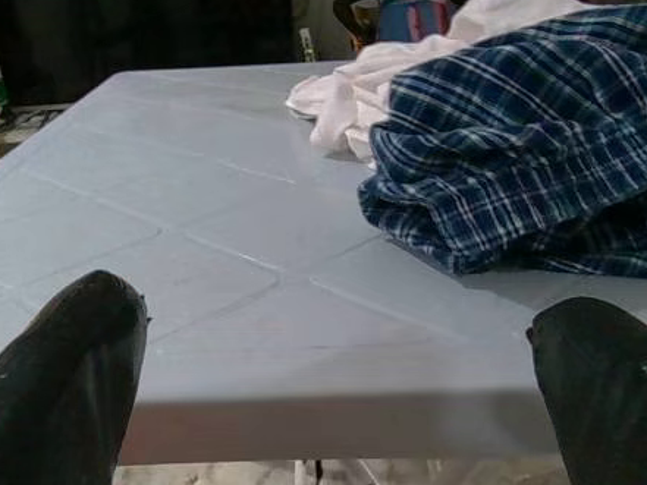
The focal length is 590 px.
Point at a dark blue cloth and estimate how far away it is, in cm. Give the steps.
Pixel: (581, 142)
Edge pixels: (557, 19), (557, 270)
Size in the image = 270 - 19 = 251 px
Actual size ≈ 13.4 cm
Depth = focal length × actual size / size in the image = 590 × 13.4 / 251 = 31.5 cm
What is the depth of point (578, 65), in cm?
29.6
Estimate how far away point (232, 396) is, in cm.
25.7
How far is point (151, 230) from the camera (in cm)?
40.4
